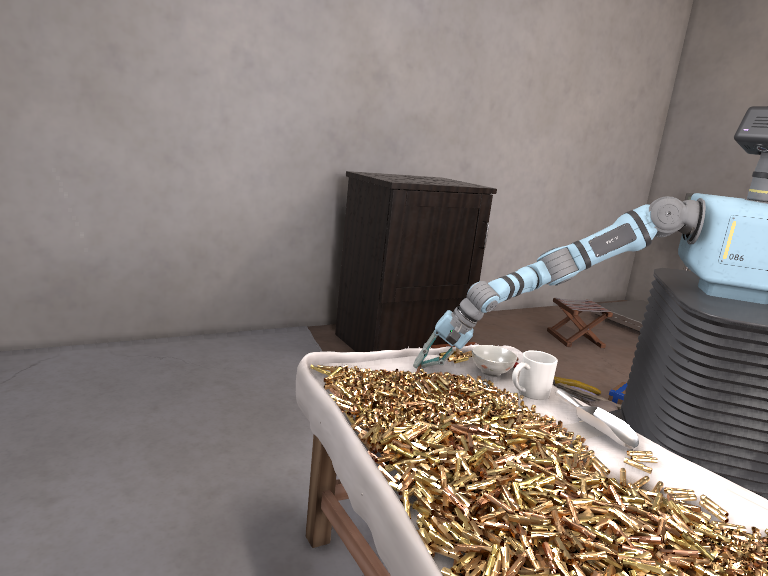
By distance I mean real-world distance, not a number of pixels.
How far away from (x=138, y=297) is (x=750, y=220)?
89.59 inches

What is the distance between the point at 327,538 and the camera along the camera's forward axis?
140.2cm

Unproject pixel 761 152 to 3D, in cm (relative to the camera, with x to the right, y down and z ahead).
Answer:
(91.3, -32.8, 134.6)

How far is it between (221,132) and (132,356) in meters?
1.034

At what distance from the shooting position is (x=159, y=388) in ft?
6.887

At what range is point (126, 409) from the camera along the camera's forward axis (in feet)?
6.330

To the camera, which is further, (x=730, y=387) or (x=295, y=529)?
(x=295, y=529)

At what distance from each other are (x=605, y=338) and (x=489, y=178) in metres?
1.155

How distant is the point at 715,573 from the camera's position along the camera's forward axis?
761 millimetres

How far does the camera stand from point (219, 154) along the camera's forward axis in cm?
246.2

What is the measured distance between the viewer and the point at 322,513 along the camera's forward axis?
1371 millimetres

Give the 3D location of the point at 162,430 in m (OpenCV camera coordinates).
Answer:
(-0.727, 0.468, 1.827)

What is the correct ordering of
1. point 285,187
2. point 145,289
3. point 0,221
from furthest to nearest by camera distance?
1. point 285,187
2. point 145,289
3. point 0,221

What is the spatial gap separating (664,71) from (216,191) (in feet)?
10.038

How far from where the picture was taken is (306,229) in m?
2.767

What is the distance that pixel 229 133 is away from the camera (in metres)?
2.457

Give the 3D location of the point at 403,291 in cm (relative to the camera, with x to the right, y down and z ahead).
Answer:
(8.6, 1.5, 246.6)

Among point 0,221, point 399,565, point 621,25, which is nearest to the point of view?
point 399,565

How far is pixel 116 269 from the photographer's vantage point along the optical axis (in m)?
2.387

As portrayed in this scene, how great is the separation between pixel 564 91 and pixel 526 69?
0.335 meters

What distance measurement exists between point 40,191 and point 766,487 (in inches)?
99.91

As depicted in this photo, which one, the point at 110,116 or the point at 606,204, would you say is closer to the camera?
the point at 110,116

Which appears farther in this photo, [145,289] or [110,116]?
[145,289]
